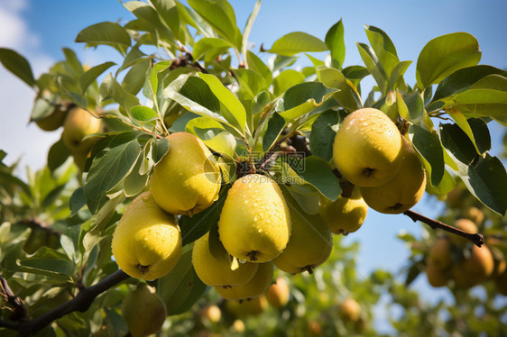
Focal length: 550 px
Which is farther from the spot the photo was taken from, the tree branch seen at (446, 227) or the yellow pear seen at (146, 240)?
the tree branch
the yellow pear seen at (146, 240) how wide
approximately 0.068 meters
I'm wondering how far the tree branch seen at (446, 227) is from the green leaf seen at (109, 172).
approximately 0.367 meters
